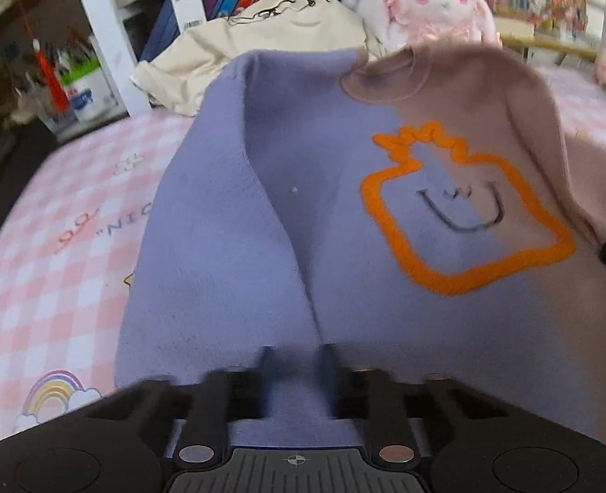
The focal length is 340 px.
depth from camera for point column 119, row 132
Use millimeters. 425
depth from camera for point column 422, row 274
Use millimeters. 190
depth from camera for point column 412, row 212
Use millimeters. 224
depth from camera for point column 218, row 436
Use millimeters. 63
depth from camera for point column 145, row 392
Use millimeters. 80
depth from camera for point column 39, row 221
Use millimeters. 314
